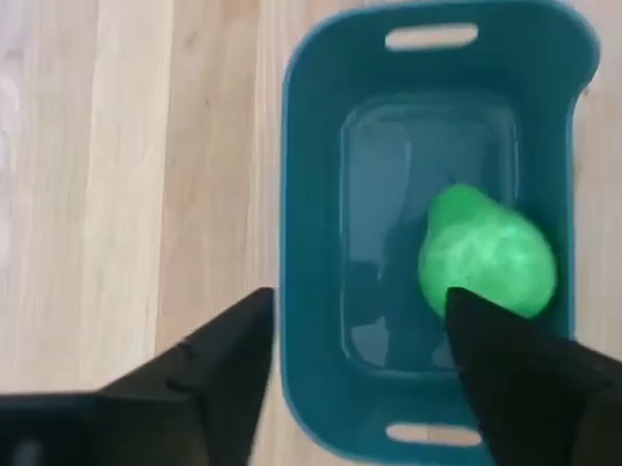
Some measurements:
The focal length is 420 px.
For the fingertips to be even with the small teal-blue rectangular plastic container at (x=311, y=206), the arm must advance 6.6 centimeters.
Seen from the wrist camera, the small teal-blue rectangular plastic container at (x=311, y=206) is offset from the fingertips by 1.6 centimeters left.
